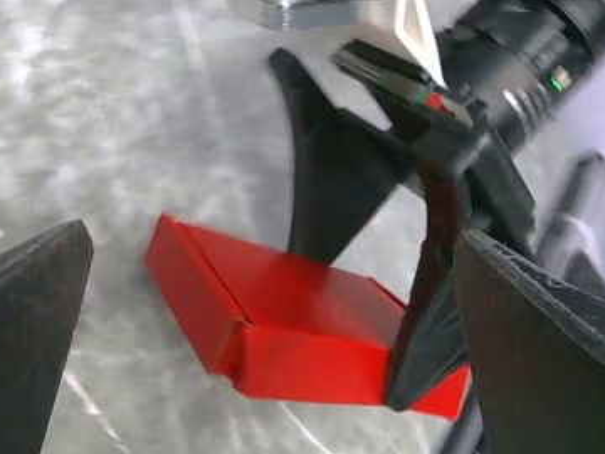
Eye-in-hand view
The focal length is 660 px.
[request] Give the 3D distance separating the spot at pixel x=311, y=207 and the spot at pixel x=163, y=91. Roughly is fine. Reply in plain English.
[reply] Straight-line distance, the spot at pixel x=311, y=207 to the spot at pixel x=163, y=91: 11 centimetres.
[request] How far does the spot at pixel x=157, y=153 sit from the spot at pixel x=41, y=174? Roughly is fine. Use a full sentence.
[reply] The estimated distance from the spot at pixel x=157, y=153 to the spot at pixel x=41, y=174 is 7 centimetres.
[request] I'm trying to figure out if the spot at pixel x=409, y=0 or the spot at pixel x=41, y=174 is closer to the camera. Which? Use a full sentence.
[reply] Of the spot at pixel x=409, y=0 and the spot at pixel x=41, y=174, the one in front from the camera's view is the spot at pixel x=409, y=0.
[request] distance camera the spot at pixel x=535, y=387
Roughly is fine. Use a full sentence.
[reply] The estimated depth of the spot at pixel x=535, y=387 from the camera is 10 centimetres.
[request] Give the depth of the spot at pixel x=311, y=207 relative to the camera. Roughly is fine. Tell me briefly.
[reply] The depth of the spot at pixel x=311, y=207 is 32 centimetres.
